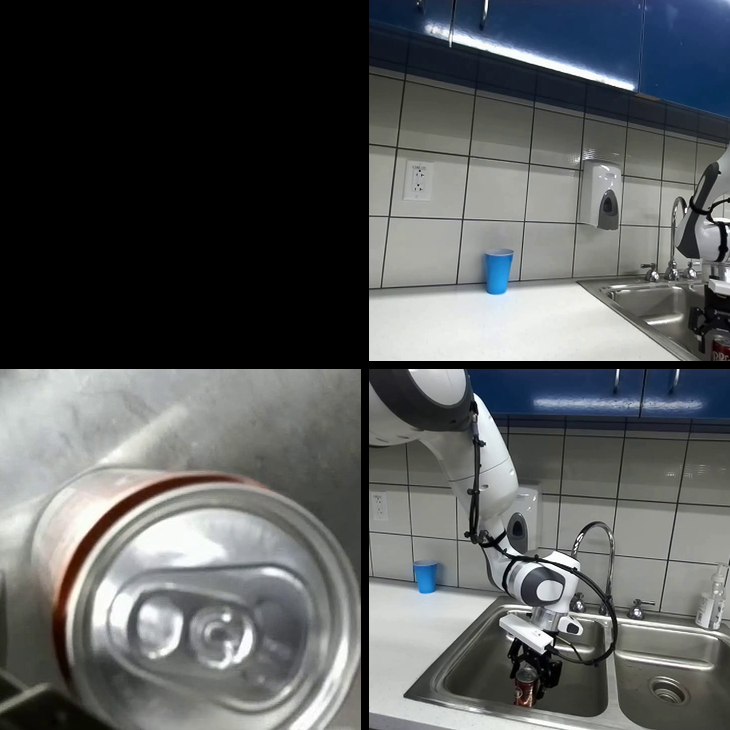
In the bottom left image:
1. What distance is the red can seen at (197, 624) from the camera at, in inches? Roughly is fine. Tell me briefly.
It's about 5 inches away.
2. From where this photo was taken, how far away is pixel (140, 620), in inches? Roughly is fine. Tell me briefly.
Pixel (140, 620) sits about 5 inches away.
3. Can you tell how far pixel (352, 465) is from the camera, in inches? Roughly is fine. Tell me briefly.
I'd say 9 inches.
4. what is distance between pixel (328, 556) and the red can seen at (197, 624)
Use inches. Roughly is fine. Tell me briefly.
Best guess: 1 inch.
